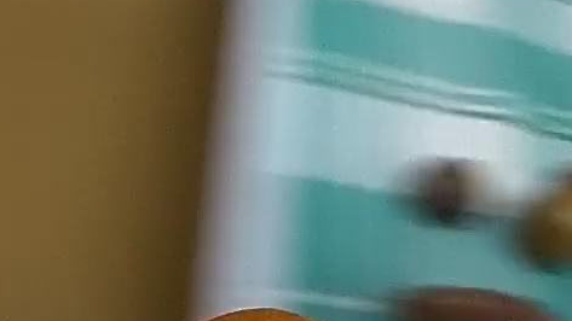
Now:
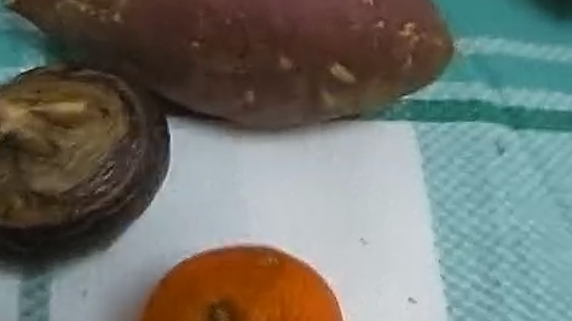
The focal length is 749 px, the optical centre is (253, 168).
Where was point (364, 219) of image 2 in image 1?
out of view
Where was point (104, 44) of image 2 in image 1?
out of view
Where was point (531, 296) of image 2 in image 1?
out of view
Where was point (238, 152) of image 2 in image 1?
out of view
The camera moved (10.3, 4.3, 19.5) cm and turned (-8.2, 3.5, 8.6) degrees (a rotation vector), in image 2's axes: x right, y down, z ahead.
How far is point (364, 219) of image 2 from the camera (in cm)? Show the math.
In image 1: out of view, so can't triangulate
Estimated depth ≈ 15.1 cm
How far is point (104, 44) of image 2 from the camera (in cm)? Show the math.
In image 1: out of view, so can't triangulate
Estimated depth ≈ 14.5 cm
